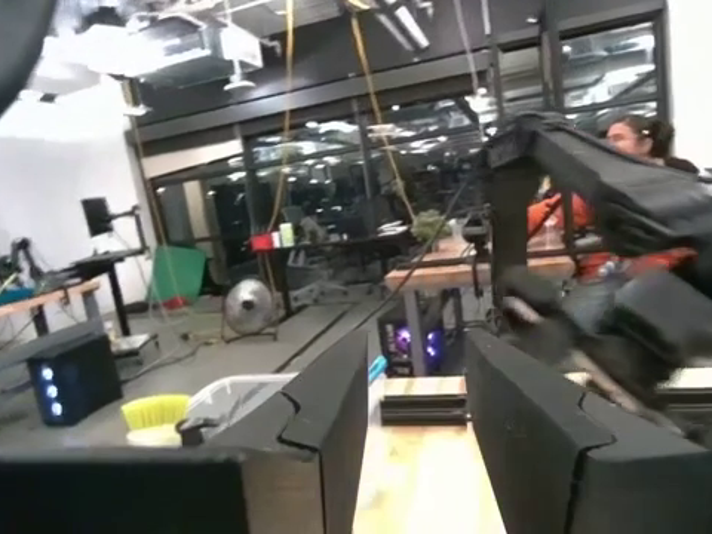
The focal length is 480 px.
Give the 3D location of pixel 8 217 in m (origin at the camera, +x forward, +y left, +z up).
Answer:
(4.157, 2.944, 0.421)

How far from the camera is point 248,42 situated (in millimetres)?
4796

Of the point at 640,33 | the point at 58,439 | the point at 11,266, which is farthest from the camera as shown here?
the point at 640,33

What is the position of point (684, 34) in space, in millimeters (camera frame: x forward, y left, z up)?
(3582, -2535, 1793)

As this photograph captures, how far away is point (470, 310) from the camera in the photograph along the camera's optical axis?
3402 mm

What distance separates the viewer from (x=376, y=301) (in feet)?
15.906

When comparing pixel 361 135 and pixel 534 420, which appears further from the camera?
pixel 361 135

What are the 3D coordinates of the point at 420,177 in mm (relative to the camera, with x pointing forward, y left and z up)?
(4729, -639, 884)

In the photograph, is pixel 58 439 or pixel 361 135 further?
pixel 361 135

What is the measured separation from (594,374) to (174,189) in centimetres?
564.6

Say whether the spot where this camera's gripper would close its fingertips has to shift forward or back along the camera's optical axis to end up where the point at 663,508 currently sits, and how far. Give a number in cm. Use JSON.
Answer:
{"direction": "back", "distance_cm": 6.6}

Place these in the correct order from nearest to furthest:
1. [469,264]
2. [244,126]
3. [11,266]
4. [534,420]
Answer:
[534,420] → [469,264] → [11,266] → [244,126]

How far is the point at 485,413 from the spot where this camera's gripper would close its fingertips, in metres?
0.023

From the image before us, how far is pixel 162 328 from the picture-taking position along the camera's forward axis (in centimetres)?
501.1

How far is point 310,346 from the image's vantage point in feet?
12.882

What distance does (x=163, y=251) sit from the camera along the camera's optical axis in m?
5.395

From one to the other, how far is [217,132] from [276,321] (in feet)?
7.311

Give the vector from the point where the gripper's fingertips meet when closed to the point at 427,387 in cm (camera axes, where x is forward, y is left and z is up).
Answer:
(78.4, -12.1, -20.6)

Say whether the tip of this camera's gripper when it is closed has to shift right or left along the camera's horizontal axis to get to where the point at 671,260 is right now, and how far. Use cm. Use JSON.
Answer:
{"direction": "right", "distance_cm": 19.9}

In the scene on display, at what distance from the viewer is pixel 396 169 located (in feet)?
15.679

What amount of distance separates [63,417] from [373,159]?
336.6cm

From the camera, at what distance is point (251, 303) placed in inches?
167.96

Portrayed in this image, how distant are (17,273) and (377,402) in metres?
3.809

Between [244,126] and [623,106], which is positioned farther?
[244,126]

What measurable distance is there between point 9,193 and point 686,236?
5.075 metres

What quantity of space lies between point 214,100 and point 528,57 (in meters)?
3.191

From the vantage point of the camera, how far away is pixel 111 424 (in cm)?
306.3
